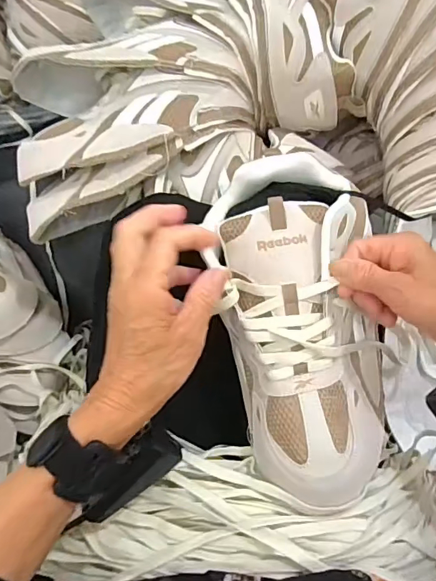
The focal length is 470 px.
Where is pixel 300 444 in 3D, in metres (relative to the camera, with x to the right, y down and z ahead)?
(0.061, 0.111, 0.332)

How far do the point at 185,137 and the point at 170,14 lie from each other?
0.13 meters

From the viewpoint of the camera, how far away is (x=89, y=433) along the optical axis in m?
0.28

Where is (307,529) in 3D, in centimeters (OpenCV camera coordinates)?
(6.5, 17.0, 32.6)

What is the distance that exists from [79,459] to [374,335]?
0.815 feet

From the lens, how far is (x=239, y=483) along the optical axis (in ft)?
1.16

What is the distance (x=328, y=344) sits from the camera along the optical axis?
13.57 inches

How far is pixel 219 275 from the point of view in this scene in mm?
314

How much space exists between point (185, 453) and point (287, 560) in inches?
4.25

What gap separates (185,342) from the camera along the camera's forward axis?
0.29m

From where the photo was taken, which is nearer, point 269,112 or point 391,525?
point 391,525

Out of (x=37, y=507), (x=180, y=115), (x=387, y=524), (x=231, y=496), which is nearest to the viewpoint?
(x=37, y=507)

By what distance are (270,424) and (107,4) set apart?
1.711 feet

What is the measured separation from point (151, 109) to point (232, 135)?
8.0 cm

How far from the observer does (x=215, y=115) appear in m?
0.46

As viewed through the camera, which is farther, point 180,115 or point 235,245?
point 180,115

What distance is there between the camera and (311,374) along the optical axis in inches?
13.60

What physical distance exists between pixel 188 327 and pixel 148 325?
0.02 metres

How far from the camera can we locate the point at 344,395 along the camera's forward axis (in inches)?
13.83

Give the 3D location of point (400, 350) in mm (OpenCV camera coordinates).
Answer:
(177, 59, 433)

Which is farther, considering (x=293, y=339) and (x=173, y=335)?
(x=293, y=339)

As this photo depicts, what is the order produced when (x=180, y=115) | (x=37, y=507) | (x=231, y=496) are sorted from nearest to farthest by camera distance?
(x=37, y=507), (x=231, y=496), (x=180, y=115)

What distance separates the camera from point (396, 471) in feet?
1.17
